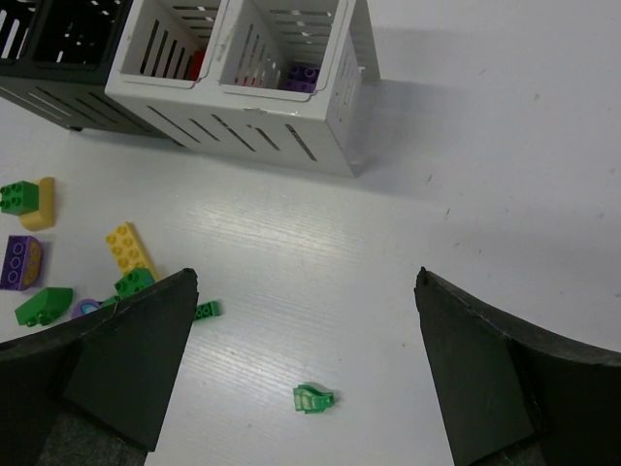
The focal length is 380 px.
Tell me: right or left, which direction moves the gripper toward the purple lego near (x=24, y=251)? Left
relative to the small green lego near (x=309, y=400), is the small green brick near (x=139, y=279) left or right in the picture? Left
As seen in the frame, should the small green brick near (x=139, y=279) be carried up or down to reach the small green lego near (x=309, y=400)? Down
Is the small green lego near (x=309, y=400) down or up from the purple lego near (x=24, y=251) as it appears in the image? Down
